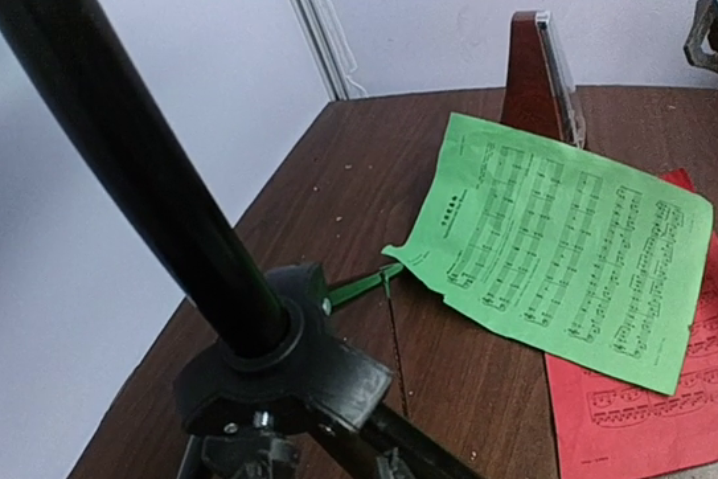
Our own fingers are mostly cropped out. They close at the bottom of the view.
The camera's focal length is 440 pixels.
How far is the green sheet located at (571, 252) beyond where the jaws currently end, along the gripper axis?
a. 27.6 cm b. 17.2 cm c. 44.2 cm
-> a.
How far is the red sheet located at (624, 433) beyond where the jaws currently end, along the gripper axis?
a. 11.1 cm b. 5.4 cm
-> a.
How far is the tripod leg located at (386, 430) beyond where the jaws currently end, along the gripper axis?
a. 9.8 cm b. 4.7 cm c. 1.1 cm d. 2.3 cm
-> d.
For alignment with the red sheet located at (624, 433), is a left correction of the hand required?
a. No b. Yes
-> a.
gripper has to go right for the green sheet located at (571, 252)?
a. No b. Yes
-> b.
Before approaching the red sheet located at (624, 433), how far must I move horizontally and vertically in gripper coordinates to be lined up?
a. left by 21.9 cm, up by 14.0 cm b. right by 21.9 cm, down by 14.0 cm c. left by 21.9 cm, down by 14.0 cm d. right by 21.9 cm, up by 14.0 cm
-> b.
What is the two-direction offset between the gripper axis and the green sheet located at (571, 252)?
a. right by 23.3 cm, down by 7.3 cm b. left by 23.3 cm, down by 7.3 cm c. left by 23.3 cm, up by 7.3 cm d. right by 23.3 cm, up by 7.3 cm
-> a.
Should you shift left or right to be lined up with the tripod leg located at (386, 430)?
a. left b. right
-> b.
